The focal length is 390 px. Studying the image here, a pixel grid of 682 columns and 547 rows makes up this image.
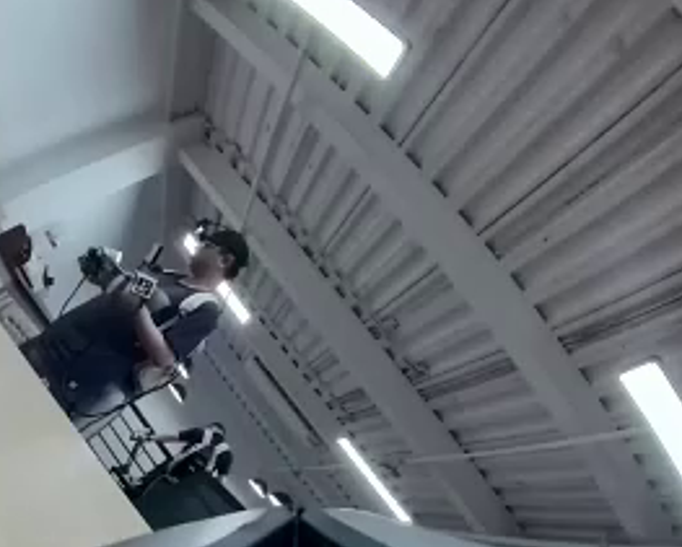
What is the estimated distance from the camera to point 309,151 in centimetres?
317.7

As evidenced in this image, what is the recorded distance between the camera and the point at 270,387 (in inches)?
174.60

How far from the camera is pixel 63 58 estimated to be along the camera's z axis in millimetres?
2394

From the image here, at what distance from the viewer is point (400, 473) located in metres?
4.057

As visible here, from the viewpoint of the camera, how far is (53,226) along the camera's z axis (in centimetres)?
352.3

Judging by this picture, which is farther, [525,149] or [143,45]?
[143,45]

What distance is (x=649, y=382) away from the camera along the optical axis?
1.438 meters

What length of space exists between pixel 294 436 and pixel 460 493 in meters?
1.964

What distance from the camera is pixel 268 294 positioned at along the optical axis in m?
4.674

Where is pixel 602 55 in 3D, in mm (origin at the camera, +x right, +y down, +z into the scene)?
(1212, -1018, 1562)

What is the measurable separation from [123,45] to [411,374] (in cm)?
386.5

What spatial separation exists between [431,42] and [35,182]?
3269 millimetres

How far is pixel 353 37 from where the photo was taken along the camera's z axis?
5.648 ft

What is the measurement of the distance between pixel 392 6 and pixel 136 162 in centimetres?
280.8

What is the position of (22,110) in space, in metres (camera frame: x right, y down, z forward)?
(-2.446, -1.374, 2.415)

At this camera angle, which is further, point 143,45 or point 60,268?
point 60,268

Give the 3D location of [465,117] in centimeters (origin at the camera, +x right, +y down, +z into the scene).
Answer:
(72.4, -90.2, 219.8)

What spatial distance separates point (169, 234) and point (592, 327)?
477.3 cm

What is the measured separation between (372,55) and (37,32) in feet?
7.743

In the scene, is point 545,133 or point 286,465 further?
point 286,465

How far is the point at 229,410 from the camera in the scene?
4238 mm

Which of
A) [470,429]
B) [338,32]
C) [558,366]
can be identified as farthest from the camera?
[470,429]

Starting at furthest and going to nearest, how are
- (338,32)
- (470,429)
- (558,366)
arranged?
(470,429), (558,366), (338,32)
